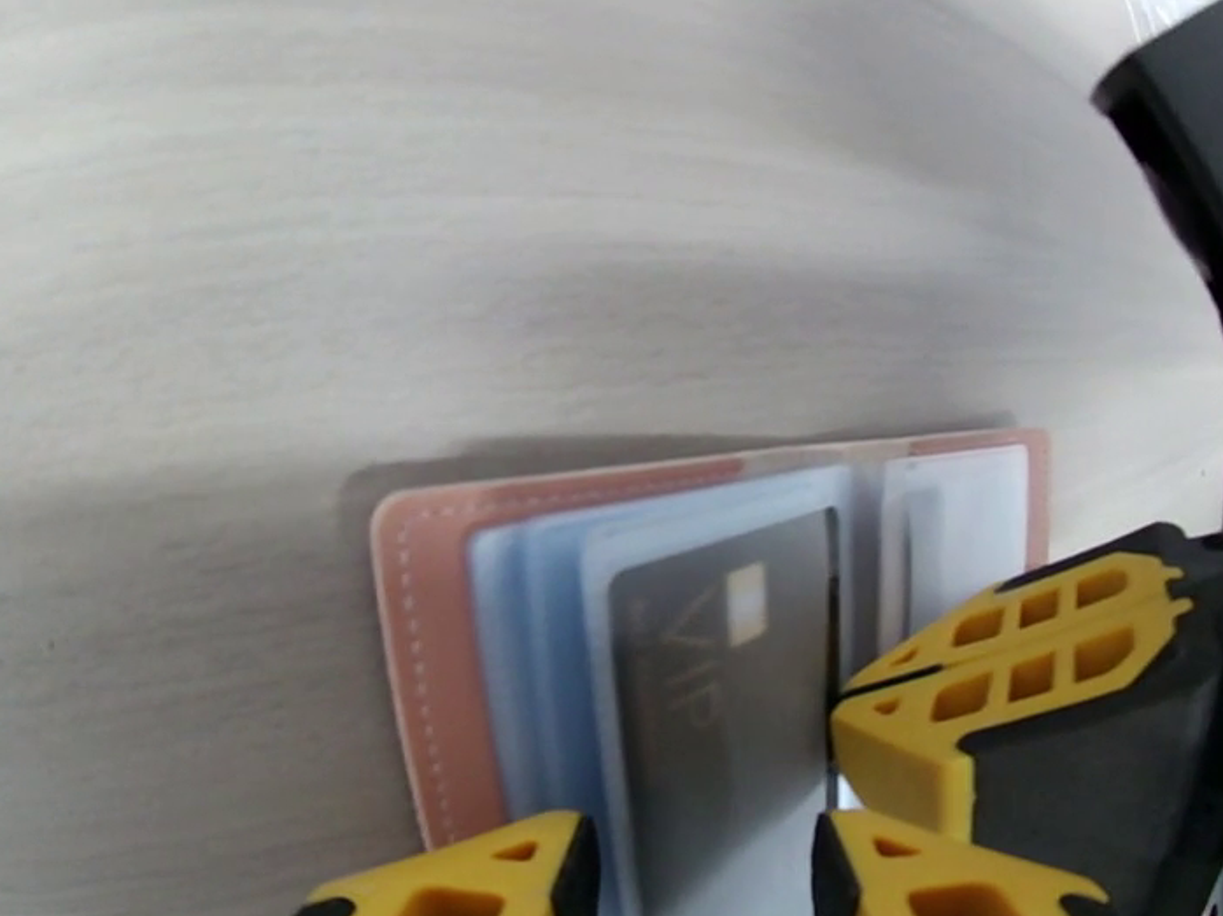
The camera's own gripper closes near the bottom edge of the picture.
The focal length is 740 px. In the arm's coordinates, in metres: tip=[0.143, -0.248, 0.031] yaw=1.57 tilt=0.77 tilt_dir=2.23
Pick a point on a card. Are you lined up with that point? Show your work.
Card: pixel (726, 717)
Going straight down, the gripper lands at: (642, 820)
Offset right in the picture: about 0.016 m
Offset up in the picture: about 0.014 m
Picture right, in the arm's axes = (cos(yaw), sin(yaw)) = (cos(1.57), sin(1.57)) = (0.001, 1.000)
Picture up, in the arm's axes = (-sin(yaw), cos(yaw)) = (-1.000, 0.001)
Move = offset right * picture right + offset up * picture up = 0.016 * (0.001, 1.000) + 0.014 * (-1.000, 0.001) = (-0.014, 0.016) m
Target = tip + move = (0.143, -0.248) + (-0.014, 0.016) = (0.129, -0.232) m
Distance to move = sqrt((-0.014)^2 + 0.016^2) = 0.021 m
Lined up (within 0.02 m)? 0.021 >= 0.02, so no
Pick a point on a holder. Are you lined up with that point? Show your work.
Holder: pixel (416, 573)
Going straight down, the gripper lands at: (642, 820)
Offset right in the picture: about -0.029 m
Offset up in the picture: about 0.039 m
Picture right, in the arm's axes = (cos(yaw), sin(yaw)) = (cos(1.57), sin(1.57)) = (0.001, 1.000)
Picture up, in the arm's axes = (-sin(yaw), cos(yaw)) = (-1.000, 0.001)
Move = offset right * picture right + offset up * picture up = -0.029 * (0.001, 1.000) + 0.039 * (-1.000, 0.001) = (-0.039, -0.029) m
Target = tip + move = (0.143, -0.248) + (-0.039, -0.029) = (0.104, -0.277) m
Distance to move = sqrt((-0.039)^2 + (-0.029)^2) = 0.049 m
Lined up (within 0.02 m)? 0.049 >= 0.02, so no
